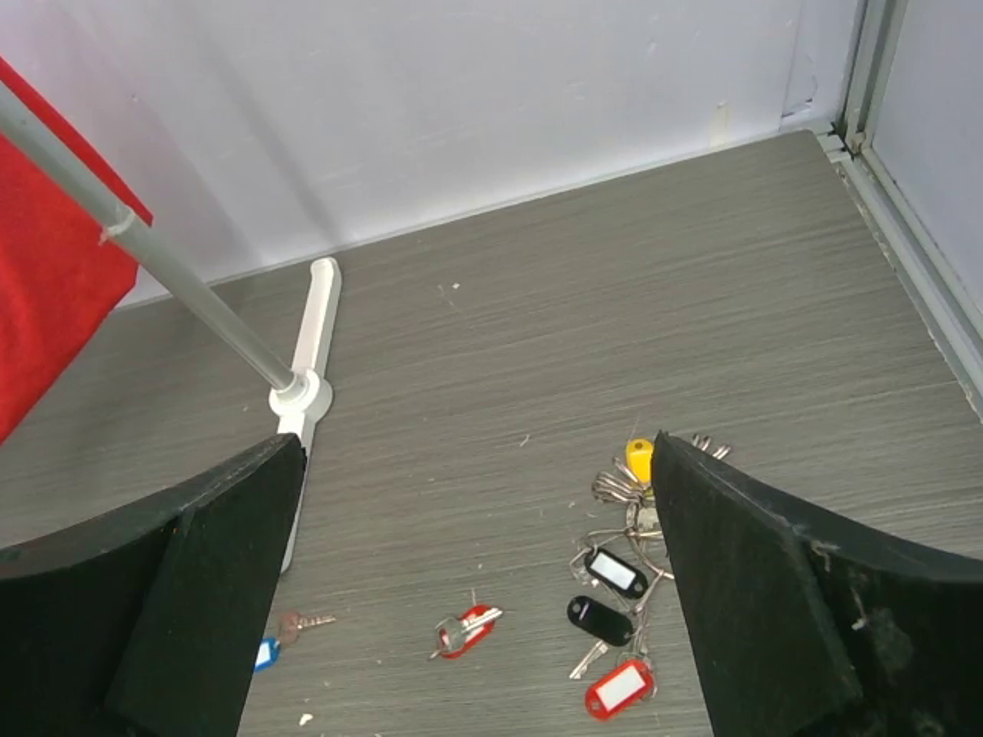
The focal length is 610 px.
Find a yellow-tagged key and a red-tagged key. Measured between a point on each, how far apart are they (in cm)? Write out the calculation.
Yellow-tagged key: at (639, 449), depth ≈ 48.2 cm
Red-tagged key: at (630, 682), depth ≈ 39.2 cm
Offset across the image ≈ 14.5 cm
Depth offset = 48.2 - 39.2 = 9.0 cm
Straight-line distance = sqrt(offset across the image^2 + depth offset^2) = sqrt(14.5^2 + 9.0^2) = 17.1 cm
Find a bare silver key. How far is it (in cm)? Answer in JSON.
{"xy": [599, 648], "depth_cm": 41.1}
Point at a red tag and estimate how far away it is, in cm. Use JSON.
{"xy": [479, 610], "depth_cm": 45.1}
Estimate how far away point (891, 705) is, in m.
0.066
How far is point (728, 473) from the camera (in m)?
0.114
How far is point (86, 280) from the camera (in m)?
0.550
